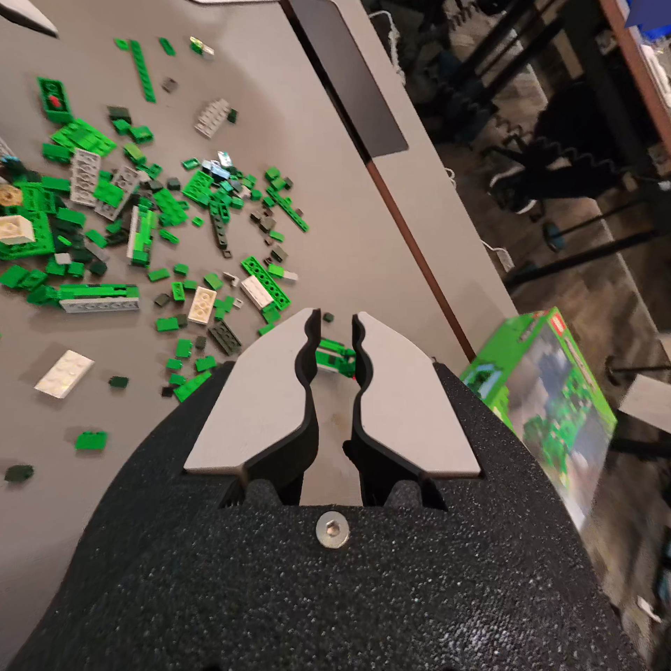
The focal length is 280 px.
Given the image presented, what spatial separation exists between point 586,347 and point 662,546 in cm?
155.9

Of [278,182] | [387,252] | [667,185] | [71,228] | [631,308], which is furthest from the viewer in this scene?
[631,308]

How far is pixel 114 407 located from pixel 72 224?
15.2cm

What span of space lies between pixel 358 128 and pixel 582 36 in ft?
4.233

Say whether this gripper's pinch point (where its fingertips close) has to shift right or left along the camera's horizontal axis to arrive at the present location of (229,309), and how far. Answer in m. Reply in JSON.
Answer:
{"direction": "left", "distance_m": 0.104}

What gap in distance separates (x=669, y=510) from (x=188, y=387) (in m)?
3.719

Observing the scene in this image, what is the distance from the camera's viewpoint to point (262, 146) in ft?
1.096

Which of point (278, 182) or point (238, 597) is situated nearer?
point (238, 597)

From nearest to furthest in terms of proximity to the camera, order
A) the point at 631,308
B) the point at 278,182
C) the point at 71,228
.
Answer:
the point at 71,228, the point at 278,182, the point at 631,308

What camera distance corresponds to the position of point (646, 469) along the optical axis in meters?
2.227

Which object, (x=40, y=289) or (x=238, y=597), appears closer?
(x=238, y=597)

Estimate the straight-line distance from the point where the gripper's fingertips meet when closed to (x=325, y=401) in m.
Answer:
0.186

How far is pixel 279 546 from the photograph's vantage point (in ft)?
0.155

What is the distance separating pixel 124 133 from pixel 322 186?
207 millimetres

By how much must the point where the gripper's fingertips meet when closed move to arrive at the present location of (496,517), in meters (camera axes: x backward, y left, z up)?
(0.088, -0.031, -0.045)

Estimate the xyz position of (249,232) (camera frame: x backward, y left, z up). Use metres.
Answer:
(-0.306, 0.093, 0.111)

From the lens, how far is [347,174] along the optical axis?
389mm

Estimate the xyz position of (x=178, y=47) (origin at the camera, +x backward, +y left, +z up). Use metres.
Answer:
(-0.308, 0.172, 0.315)

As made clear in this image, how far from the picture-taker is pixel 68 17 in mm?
262

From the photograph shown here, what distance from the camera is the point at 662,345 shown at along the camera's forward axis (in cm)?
291.6

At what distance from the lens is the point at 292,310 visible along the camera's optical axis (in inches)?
12.29

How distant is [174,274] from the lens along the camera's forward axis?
0.263 m

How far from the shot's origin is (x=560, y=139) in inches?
53.45

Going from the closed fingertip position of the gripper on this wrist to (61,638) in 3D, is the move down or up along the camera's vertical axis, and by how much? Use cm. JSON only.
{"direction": "down", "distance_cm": 5.3}

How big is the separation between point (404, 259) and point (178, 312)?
0.986 ft

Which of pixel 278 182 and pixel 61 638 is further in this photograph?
pixel 278 182

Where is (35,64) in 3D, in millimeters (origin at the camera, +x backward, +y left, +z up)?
(-243, 259, 234)
